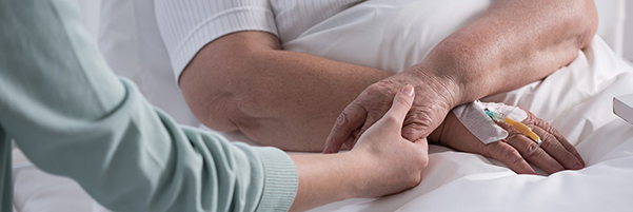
### i need the depth for the medical tape at <485, 121>
[metres] Roughly is fine.
about 0.76 meters

### is pixel <246, 102> further away than 0.6 meters from cam
(Y/N)
Y

### Is pixel <424, 95> less than 1.2 meters from the camera? (Y/N)
Y

### Which has the larger distance to the camera, pixel <31, 130> or pixel <535, 164>?
pixel <535, 164>

### Based on this photo, what's the distance between pixel <31, 130> and the medical tape at <485, 121>? [metres] Roughly is fine.
about 0.49 meters

